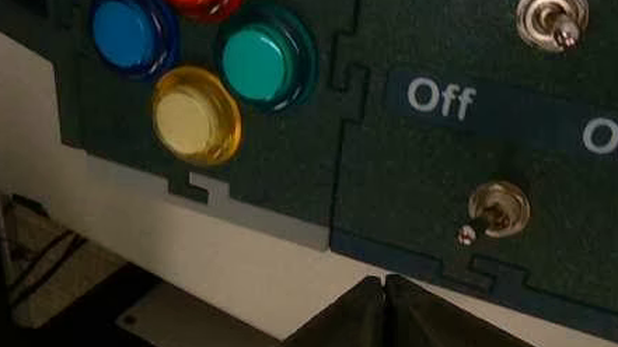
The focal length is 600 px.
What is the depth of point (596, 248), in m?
0.163
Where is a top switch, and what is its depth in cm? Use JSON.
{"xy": [557, 16], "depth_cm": 14.4}
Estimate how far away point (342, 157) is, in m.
0.183
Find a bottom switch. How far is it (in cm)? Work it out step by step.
Pixel: (498, 213)
Endpoints: (466, 215), (528, 203)
Apparent span = √((528 − 466)² + (215 − 203)²) = 63 px
True span ≈ 1.8 cm
Depth = focal length × true span / apparent span = 600 × 1.8 / 63 = 17.1 cm
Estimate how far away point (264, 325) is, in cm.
33.6
